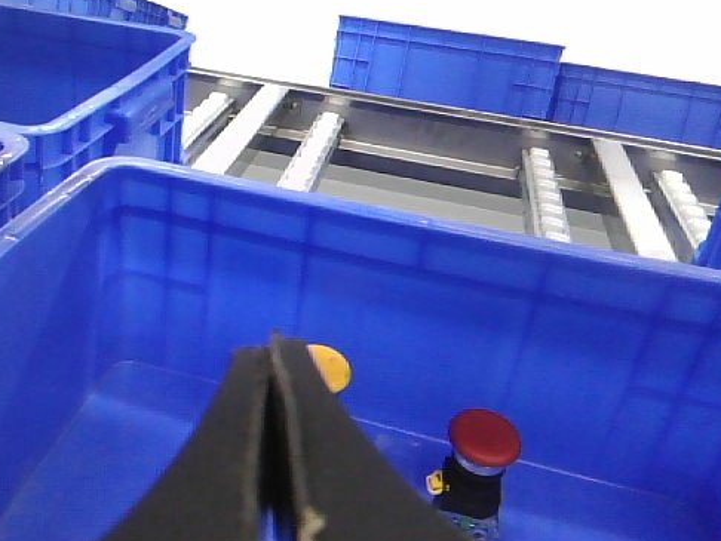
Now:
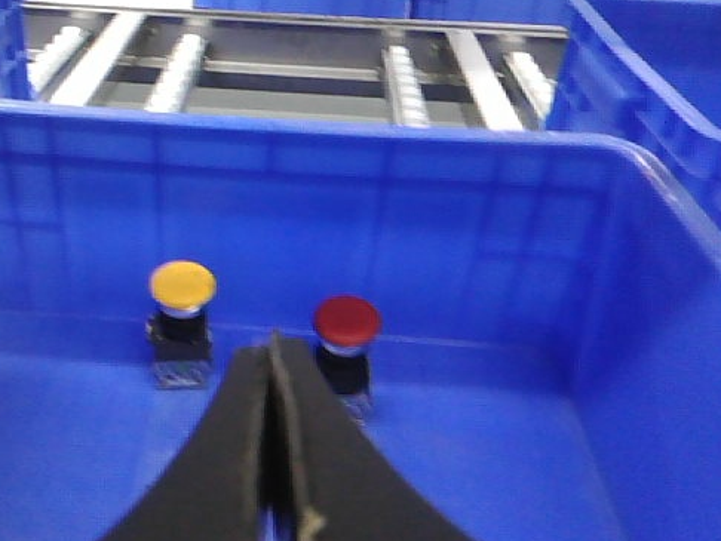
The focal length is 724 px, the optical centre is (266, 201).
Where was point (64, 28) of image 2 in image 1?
[212, 94]
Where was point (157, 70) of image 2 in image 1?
[296, 143]
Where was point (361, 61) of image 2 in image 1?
[498, 158]
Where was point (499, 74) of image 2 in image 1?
[647, 190]
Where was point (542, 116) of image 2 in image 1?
[694, 242]
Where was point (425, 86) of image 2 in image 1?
[564, 192]
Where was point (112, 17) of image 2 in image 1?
[257, 87]
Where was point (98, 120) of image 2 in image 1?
[261, 196]
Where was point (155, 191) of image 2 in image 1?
[301, 271]
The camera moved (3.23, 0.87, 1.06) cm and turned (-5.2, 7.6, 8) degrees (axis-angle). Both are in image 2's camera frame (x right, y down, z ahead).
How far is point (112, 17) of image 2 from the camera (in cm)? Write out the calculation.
In image 1: (257, 87)
Lens distortion: small
Corrected for the turn = (257, 87) rotated by (5.2, -7.6, -8) degrees = (138, 26)
Shift in x = 138 - 112 = 26 px
Pixels from centre = 138 - 266 = -128 px
Depth = (focal length × move right - pixels from centre × move ahead) / shift = (724 × 3.23 - (-128) × 1.06) / 26 = (2338.52 - (-135.68)) / 26 = 2474.2 / 26 = 95.2 cm
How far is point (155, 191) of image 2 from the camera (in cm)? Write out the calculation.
In image 1: (301, 271)
Lens distortion: small
Corrected for the turn = (301, 271) rotated by (5.2, -7.6, -8) degrees = (210, 206)
Shift in x = 210 - 155 = 55 px
Pixels from centre = 210 - 266 = -56 px
Depth = (focal length × move right - pixels from centre × move ahead) / shift = (724 × 3.23 - (-56) × 1.06) / 55 = (2338.52 - (-59.36)) / 55 = 2397.88 / 55 = 43.6 cm
